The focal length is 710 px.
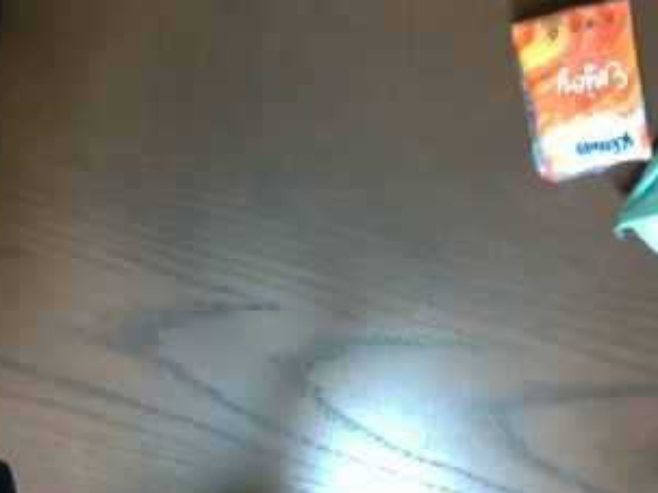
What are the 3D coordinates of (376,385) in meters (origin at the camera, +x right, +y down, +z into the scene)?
(0.027, 0.077, 0.388)

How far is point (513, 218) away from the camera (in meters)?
0.36

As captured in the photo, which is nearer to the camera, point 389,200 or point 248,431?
point 389,200

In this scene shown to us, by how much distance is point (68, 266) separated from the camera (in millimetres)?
399

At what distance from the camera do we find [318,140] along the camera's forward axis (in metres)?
0.37

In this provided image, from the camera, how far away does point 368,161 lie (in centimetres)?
36.6

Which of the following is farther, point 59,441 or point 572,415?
point 59,441

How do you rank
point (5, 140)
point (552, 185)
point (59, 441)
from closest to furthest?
point (552, 185) < point (5, 140) < point (59, 441)

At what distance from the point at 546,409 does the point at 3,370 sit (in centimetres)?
31.0

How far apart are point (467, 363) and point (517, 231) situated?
0.08 metres

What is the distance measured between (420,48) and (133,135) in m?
0.16

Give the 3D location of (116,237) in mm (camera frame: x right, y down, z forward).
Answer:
(-116, -5, 392)

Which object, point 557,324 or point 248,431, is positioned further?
point 248,431

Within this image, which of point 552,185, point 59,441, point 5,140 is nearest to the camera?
point 552,185

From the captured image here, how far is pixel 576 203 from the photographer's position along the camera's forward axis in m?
0.36

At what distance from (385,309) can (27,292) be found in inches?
7.99

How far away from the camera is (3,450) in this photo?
42.5cm

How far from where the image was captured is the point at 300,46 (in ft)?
1.18

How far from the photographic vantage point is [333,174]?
14.57 inches

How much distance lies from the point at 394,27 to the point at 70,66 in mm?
172

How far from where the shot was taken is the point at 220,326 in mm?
393

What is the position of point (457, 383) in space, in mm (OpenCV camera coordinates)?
(70, 74, 382)

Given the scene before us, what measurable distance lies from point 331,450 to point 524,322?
130 mm
